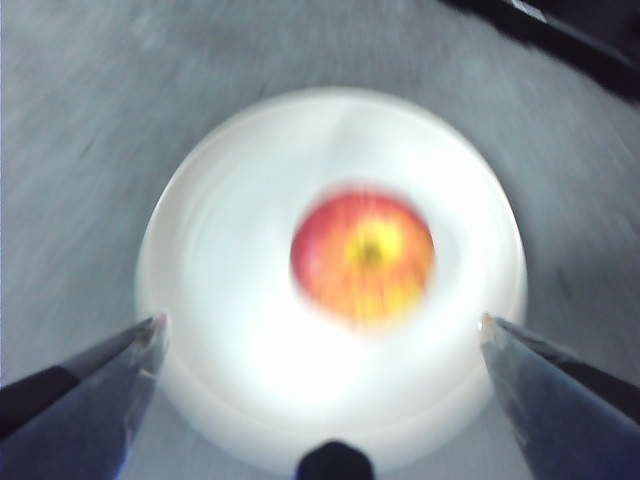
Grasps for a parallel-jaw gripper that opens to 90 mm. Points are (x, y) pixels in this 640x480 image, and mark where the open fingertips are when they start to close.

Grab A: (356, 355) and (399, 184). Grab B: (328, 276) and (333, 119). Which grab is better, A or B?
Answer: A

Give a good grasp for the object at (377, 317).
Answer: [[272, 276], [453, 249]]

